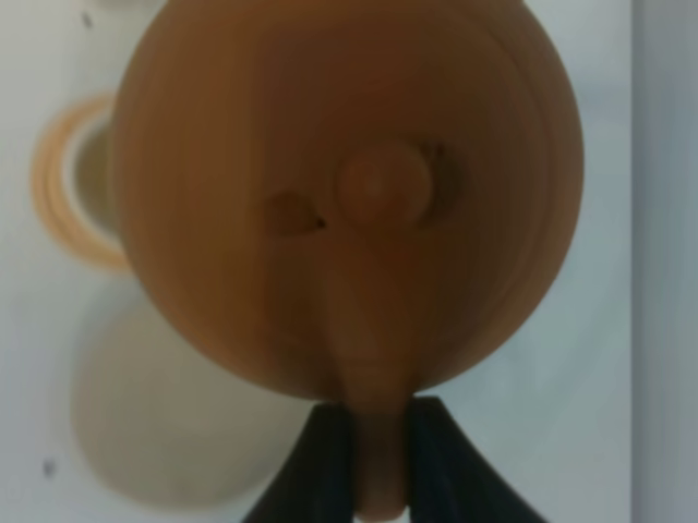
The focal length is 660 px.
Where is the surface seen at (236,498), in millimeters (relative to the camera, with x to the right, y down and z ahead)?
(-56, 114, 324)

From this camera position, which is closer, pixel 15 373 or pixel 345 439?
pixel 345 439

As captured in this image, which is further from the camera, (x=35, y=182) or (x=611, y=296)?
(x=611, y=296)

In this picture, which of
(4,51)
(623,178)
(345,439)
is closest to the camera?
(345,439)

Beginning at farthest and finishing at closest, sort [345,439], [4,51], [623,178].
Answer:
[623,178]
[4,51]
[345,439]

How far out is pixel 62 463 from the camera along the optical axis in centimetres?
28.6

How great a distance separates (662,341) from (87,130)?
0.36m

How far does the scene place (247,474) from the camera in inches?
12.76

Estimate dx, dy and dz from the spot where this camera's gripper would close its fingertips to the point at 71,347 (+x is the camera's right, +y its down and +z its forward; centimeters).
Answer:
(-11.9, 0.5, 15.9)

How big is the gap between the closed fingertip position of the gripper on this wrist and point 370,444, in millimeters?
13

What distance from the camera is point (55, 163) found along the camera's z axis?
25.4 centimetres

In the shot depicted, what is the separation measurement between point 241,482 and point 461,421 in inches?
5.03

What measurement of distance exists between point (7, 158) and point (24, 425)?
10.9 cm

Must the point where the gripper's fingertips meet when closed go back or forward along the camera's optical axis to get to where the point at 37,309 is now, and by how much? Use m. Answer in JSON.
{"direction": "forward", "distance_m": 0.151}

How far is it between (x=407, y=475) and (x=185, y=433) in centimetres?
22.1

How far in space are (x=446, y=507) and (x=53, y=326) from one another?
23.4 cm

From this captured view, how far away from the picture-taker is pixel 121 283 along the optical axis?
283 millimetres

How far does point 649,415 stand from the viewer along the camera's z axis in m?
0.43

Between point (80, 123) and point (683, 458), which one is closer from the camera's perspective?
point (80, 123)

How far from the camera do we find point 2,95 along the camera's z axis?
0.827 feet

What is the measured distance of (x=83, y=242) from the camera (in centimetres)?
26.8

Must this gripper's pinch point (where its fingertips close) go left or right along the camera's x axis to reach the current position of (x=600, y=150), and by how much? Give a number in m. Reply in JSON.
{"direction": "right", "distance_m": 0.141}

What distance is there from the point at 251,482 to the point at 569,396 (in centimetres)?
20.1

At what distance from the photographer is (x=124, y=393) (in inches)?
11.49

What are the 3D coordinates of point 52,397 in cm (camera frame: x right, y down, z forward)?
(-12.4, 5.6, 27.9)

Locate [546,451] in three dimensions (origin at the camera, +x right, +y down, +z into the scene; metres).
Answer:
(0.119, 0.115, 0.408)

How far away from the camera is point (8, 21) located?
24.9 centimetres
